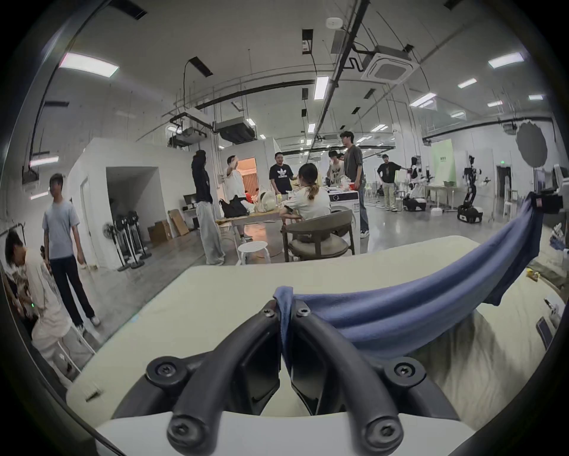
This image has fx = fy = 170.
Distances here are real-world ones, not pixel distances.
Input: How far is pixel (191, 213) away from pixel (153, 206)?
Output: Around 1.50 m
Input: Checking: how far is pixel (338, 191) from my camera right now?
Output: Around 1.95 m
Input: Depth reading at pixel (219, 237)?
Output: Around 2.37 m
